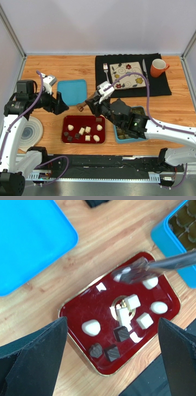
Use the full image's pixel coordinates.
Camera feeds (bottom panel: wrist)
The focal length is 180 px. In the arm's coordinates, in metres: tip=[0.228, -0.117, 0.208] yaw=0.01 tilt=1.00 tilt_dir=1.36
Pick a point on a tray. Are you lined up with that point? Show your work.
Tray: at (80, 308)
Where the gripper would land if it went straight down: (78, 317)
Offset right in the image ~ 0.001 m
Offset up in the image ~ 0.018 m
Image right, in the arm's axes = (cos(yaw), sin(yaw)) = (cos(0.01), sin(0.01)) = (1.000, 0.010)
Image up, in the arm's axes = (-sin(yaw), cos(yaw)) = (-0.010, 1.000)
Move = offset right * image right + offset up * image up = 0.001 * (1.000, 0.010) + 0.018 * (-0.010, 1.000) = (0.001, 0.018) m
Target = tip + move = (0.228, -0.117) + (0.001, 0.018) = (0.229, -0.099) m
Length of the move = sqrt(0.001**2 + 0.018**2) = 0.018 m
Lined up (within 0.02 m)? 0.018 < 0.02, so yes
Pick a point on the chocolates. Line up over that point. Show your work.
Chocolates: at (144, 321)
Where the gripper would land if it went straight down: (78, 317)
Offset right in the image ~ 0.134 m
Offset up in the image ~ -0.005 m
Image right, in the arm's axes = (cos(yaw), sin(yaw)) = (cos(0.01), sin(0.01)) = (1.000, 0.010)
Image up, in the arm's axes = (-sin(yaw), cos(yaw)) = (-0.010, 1.000)
Move = offset right * image right + offset up * image up = 0.134 * (1.000, 0.010) + (-0.005) * (-0.010, 1.000) = (0.134, -0.004) m
Target = tip + move = (0.228, -0.117) + (0.134, -0.004) = (0.362, -0.121) m
Length of the move = sqrt(0.134**2 + (-0.004)**2) = 0.134 m
Lined up before moving (within 0.02 m)? 0.134 >= 0.02, so no
